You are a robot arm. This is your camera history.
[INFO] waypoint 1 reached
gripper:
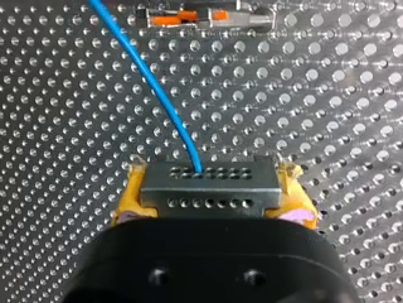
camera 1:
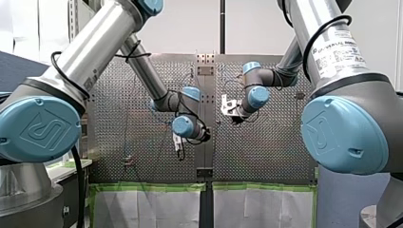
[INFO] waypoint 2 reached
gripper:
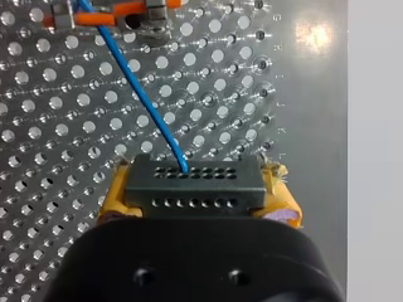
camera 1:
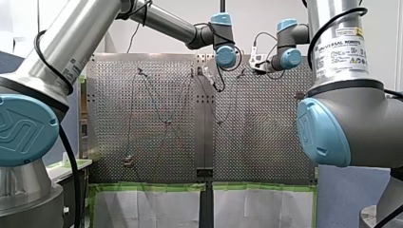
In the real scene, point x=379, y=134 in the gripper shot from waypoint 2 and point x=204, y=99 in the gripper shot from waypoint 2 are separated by 5.5 in, point to point.
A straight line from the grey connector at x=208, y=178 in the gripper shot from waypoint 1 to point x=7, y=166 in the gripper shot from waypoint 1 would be 16.3 in long.
